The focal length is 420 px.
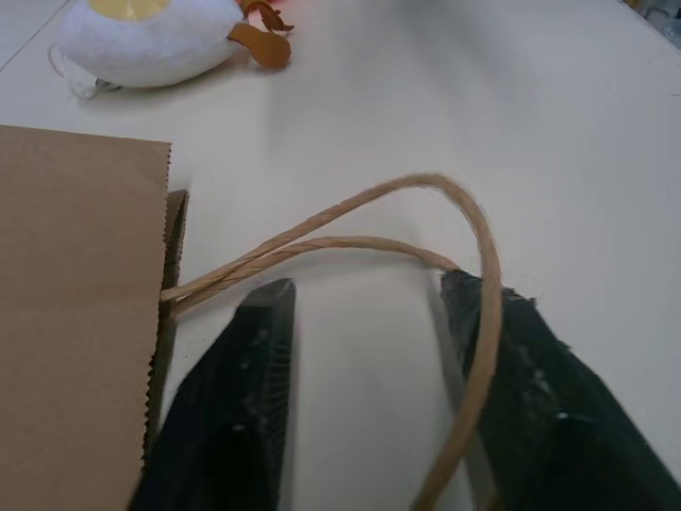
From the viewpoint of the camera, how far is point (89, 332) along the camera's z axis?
95 millimetres

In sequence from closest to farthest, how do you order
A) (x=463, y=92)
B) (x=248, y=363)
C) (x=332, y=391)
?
(x=248, y=363) → (x=332, y=391) → (x=463, y=92)

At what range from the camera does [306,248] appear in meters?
0.116

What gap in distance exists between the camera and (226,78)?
20.6 centimetres

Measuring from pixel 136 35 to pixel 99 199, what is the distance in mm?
116

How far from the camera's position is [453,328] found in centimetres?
9.2

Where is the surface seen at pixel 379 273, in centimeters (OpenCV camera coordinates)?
(1.0, 0.4, 11.4)

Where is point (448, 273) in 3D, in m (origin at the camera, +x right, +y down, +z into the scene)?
(0.026, 0.004, 0.103)

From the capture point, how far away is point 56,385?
0.288 ft

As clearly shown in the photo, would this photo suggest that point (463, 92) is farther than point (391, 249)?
Yes

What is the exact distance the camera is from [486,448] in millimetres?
72

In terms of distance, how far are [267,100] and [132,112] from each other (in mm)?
69

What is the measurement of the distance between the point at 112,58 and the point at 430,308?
18.5 centimetres

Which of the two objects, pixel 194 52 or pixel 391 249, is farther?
pixel 194 52

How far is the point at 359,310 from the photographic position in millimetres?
110

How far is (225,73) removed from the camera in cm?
20.9

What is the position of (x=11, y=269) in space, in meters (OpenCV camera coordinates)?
(-0.077, 0.003, 0.096)

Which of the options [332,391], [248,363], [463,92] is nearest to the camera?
[248,363]

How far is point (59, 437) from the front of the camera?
0.274 feet

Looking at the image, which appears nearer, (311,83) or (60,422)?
(60,422)

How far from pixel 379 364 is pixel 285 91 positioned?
0.141 metres

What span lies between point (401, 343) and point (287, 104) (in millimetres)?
126

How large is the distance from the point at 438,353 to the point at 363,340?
0.019m
